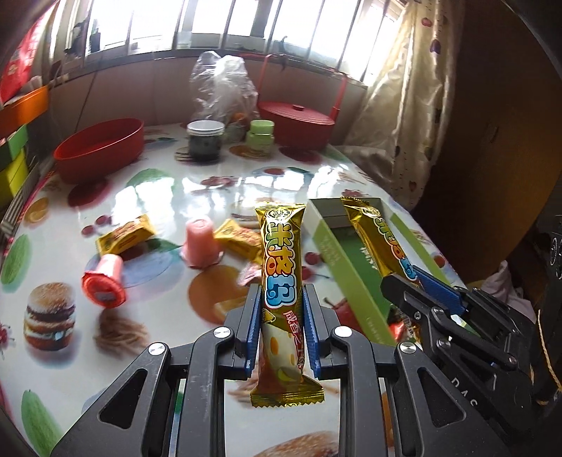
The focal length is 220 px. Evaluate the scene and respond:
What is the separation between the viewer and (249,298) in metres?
0.104

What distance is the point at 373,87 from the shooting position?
2.135 feet

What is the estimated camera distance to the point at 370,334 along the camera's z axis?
18.9cm

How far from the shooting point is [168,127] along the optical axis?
1.538 feet

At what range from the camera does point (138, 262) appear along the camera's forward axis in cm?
19.6

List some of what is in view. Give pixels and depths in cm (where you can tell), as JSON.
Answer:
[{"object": "dark jar", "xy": [205, 140], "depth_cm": 35.2}, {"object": "green jar", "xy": [262, 132], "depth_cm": 40.0}, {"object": "pink jelly cup", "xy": [200, 243], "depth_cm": 20.1}, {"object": "open green box", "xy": [337, 252], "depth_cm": 22.8}, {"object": "red bowl", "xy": [98, 147]}, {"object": "red lidded basket", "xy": [298, 120], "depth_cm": 44.5}]

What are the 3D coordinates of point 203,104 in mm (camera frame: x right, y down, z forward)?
(-170, -295, 399)

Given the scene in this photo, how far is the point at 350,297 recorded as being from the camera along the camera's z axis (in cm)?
21.6

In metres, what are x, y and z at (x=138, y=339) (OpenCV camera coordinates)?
(-0.124, 0.091, 0.145)

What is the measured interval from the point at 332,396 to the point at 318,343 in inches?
5.05

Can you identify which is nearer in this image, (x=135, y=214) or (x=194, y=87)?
(x=135, y=214)

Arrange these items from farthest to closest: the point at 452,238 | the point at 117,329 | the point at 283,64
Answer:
1. the point at 452,238
2. the point at 283,64
3. the point at 117,329

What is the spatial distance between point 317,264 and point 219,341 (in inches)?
7.52

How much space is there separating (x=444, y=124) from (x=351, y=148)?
0.385 m

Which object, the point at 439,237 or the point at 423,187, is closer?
the point at 423,187

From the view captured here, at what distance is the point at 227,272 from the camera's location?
21.7 cm

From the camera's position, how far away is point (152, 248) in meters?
0.214

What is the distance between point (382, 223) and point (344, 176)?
1.035 ft
